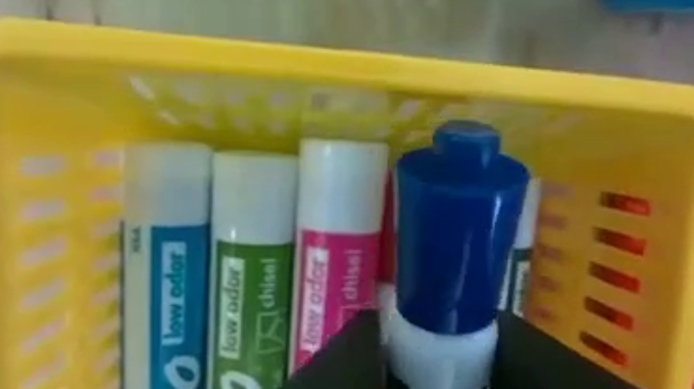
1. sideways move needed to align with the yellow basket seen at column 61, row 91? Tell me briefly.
It comes to 6 cm to the left.
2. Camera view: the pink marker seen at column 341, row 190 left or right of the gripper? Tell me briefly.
Left!
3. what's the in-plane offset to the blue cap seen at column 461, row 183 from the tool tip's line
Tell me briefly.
Shift it 0 cm to the right and 3 cm up.
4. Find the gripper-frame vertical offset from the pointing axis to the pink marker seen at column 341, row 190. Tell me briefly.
I'd say 2 cm up.
